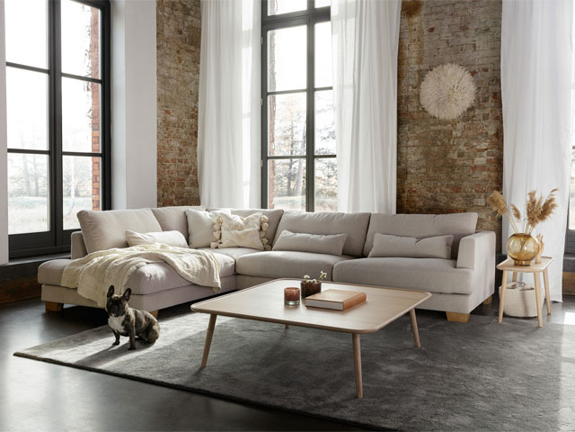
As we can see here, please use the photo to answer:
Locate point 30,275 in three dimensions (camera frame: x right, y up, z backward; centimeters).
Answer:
(-247, -57, -558)

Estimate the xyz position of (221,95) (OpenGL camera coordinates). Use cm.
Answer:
(-83, 152, -734)

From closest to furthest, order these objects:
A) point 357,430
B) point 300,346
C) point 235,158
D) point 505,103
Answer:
point 357,430 < point 300,346 < point 505,103 < point 235,158

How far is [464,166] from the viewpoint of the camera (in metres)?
6.09

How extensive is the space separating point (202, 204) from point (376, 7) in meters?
3.19

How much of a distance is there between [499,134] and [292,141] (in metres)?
2.50

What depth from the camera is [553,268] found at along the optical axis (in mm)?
5574

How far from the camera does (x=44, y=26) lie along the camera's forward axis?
609 cm

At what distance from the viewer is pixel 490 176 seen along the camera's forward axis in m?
5.98

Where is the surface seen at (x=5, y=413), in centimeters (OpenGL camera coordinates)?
(-137, -96, -283)

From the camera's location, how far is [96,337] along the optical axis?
4188 mm

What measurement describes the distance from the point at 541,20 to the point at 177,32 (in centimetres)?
416

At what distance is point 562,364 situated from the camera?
362cm

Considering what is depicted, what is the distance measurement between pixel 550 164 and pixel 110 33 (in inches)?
196

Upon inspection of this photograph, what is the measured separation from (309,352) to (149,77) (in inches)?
170

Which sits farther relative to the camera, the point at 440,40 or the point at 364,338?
the point at 440,40

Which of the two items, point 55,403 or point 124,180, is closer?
point 55,403

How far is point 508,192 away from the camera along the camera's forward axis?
5.76 m

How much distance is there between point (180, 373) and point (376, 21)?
14.8ft

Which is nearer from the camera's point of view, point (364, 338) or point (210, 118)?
point (364, 338)

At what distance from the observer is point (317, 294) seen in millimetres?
3770

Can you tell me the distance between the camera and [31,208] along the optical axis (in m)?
5.95

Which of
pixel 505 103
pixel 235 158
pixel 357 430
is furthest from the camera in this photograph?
pixel 235 158
